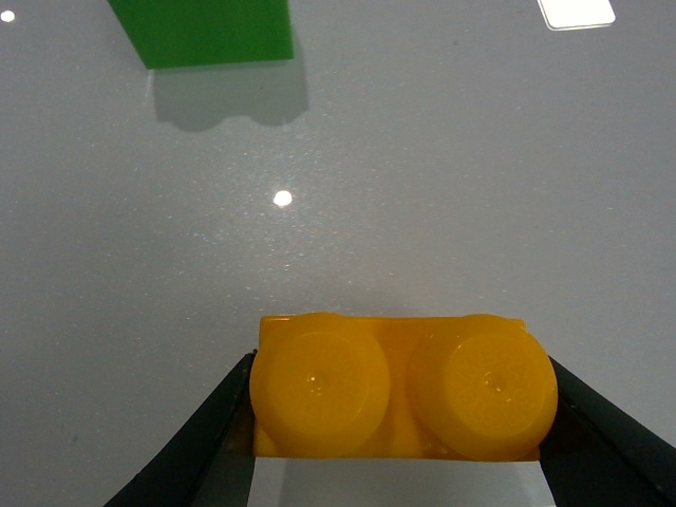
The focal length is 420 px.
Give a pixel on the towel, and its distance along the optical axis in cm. The camera can't see the towel from here.
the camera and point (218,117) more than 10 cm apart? Yes
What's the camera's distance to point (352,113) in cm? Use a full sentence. Seen from the camera, point (352,113) lies at a depth of 17.5 cm.
